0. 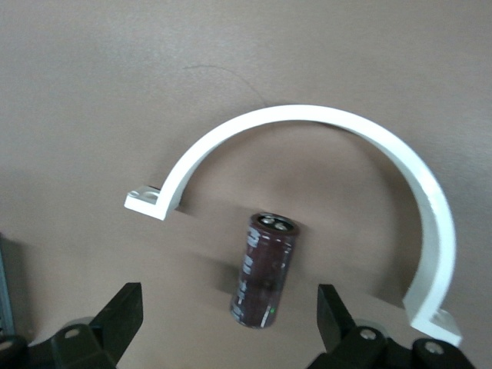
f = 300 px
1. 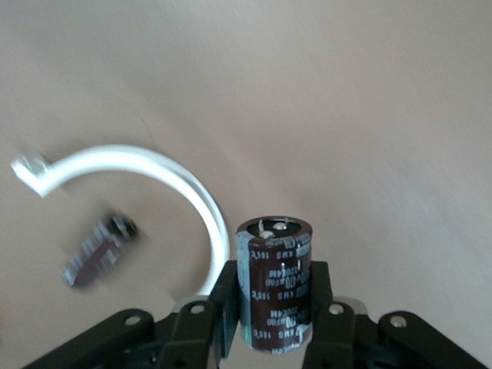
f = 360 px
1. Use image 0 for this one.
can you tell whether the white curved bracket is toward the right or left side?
Right
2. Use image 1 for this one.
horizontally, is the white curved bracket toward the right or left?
Left
